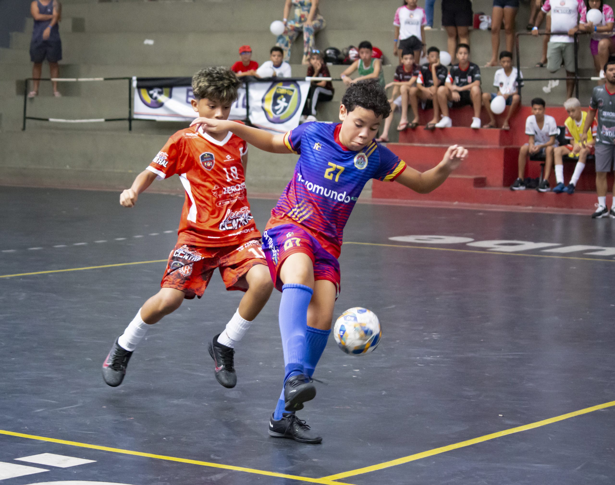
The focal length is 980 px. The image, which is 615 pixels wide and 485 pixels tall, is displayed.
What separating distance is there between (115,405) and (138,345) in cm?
144

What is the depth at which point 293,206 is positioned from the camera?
4.95m

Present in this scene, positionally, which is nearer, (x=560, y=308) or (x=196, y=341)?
(x=196, y=341)

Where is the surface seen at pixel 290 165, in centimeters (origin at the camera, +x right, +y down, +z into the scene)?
(-35, -156, 1975)

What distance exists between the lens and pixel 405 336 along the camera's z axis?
6840 mm

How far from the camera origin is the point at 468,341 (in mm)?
6738

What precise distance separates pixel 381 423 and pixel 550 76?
600 inches

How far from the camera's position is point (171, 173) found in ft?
18.2

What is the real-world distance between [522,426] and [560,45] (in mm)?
14823

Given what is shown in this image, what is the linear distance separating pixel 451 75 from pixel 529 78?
1.44 metres

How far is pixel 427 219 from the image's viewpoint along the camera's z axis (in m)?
15.1

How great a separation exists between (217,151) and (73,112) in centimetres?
1799

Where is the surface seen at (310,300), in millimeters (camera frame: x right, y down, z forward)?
(13, 269, 4559)

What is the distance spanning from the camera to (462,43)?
749 inches

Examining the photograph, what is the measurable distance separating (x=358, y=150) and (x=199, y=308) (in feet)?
11.0

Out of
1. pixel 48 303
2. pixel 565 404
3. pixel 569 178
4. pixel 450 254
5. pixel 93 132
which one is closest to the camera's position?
pixel 565 404

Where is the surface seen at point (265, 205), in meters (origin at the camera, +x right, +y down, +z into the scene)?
(-0.73, -0.63, 16.78)

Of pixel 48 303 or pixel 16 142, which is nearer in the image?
pixel 48 303

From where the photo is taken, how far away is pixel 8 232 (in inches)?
494

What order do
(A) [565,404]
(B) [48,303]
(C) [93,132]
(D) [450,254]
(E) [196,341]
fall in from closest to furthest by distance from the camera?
(A) [565,404] < (E) [196,341] < (B) [48,303] < (D) [450,254] < (C) [93,132]

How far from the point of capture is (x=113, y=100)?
74.2 feet

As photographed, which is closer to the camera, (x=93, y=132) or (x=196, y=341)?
(x=196, y=341)

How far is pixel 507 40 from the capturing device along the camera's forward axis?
19.2m
